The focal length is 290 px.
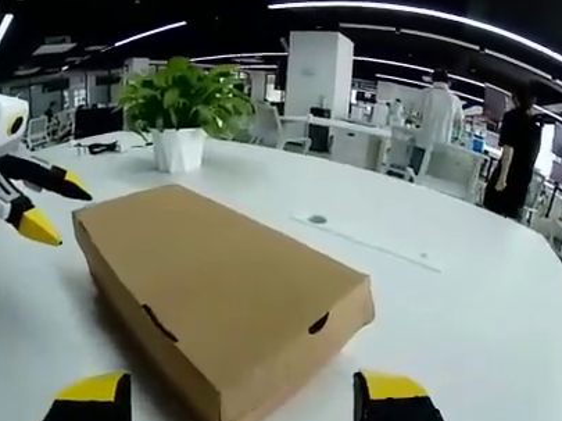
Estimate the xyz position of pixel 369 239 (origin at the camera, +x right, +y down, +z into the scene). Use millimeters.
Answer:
(160, 49, 508)

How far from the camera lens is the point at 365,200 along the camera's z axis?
0.708m

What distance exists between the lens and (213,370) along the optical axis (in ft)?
0.432

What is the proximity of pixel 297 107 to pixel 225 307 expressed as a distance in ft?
20.009

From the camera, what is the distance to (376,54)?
5.813m

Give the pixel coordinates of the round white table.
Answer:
(490, 336)

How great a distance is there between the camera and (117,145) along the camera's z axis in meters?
1.049

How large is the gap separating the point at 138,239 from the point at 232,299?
0.120 meters

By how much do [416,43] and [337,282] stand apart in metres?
6.439

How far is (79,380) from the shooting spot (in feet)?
0.586

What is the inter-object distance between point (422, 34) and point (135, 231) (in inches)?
227.94

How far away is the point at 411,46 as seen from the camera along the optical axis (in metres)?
5.061

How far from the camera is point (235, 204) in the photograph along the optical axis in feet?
1.938

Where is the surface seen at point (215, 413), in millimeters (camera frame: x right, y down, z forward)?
(-34, 112, 131)

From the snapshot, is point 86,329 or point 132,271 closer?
point 132,271

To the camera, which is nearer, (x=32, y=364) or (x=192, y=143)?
(x=32, y=364)

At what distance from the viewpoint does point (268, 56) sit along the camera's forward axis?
6.082 meters

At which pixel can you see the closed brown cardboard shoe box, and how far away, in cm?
(219, 309), 17.4 cm

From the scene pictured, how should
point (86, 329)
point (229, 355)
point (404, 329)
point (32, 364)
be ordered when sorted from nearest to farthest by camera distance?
point (229, 355) < point (32, 364) < point (86, 329) < point (404, 329)
